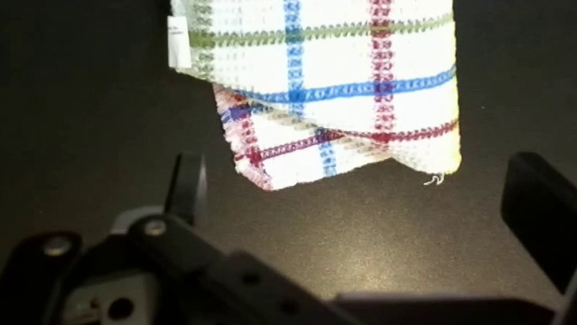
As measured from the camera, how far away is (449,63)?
0.916ft

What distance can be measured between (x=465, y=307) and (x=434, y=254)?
11.13 inches

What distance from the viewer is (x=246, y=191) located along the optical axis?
0.322 m

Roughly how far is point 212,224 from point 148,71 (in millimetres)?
101

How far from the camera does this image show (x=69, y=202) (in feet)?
0.997

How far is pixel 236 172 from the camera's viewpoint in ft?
1.034

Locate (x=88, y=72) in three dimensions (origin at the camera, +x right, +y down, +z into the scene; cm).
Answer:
(-10.1, -4.6, 27.1)

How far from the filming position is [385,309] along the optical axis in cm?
9.8

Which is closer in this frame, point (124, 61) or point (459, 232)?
point (124, 61)

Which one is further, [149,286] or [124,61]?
[124,61]

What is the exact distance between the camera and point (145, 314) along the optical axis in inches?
4.64

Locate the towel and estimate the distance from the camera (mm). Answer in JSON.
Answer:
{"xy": [328, 1], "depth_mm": 261}

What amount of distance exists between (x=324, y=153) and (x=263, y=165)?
0.036 meters

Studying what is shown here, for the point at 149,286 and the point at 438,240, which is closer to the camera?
the point at 149,286

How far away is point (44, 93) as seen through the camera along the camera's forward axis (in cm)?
27.2

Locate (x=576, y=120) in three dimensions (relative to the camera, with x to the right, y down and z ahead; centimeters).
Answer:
(17.3, -2.6, 34.5)

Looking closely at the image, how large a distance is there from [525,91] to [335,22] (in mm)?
133

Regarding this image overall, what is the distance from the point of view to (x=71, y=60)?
0.877 feet
